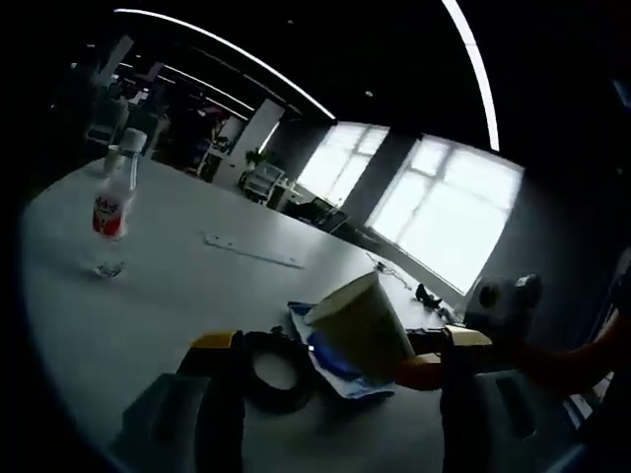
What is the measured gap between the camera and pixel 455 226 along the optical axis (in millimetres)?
2151

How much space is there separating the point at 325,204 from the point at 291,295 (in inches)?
101.19

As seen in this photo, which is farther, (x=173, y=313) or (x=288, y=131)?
(x=288, y=131)

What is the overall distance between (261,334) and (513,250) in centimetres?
236.1

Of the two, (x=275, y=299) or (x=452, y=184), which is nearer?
(x=275, y=299)

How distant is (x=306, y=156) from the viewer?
14.812 feet

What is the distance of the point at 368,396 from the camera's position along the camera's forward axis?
21.9 centimetres

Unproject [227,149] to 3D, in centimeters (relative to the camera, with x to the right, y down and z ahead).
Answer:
(-288.6, -252.0, 463.0)

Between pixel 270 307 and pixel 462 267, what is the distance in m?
2.238

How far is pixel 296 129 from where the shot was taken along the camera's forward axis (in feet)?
17.287

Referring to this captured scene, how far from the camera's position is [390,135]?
3.155m

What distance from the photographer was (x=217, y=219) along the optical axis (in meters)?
0.524

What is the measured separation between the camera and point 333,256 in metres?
0.903

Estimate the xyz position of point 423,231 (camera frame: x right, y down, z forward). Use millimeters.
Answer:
(1097, -152, 2421)

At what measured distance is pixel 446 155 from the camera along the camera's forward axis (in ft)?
8.050

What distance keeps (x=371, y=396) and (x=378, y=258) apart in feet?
4.784

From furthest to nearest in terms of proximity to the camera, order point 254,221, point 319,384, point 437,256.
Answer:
1. point 437,256
2. point 254,221
3. point 319,384

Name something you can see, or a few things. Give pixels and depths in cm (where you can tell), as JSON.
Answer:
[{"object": "water bottle", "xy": [113, 212]}, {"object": "table", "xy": [148, 305]}, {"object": "tape roll", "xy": [274, 367], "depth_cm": 21.8}]
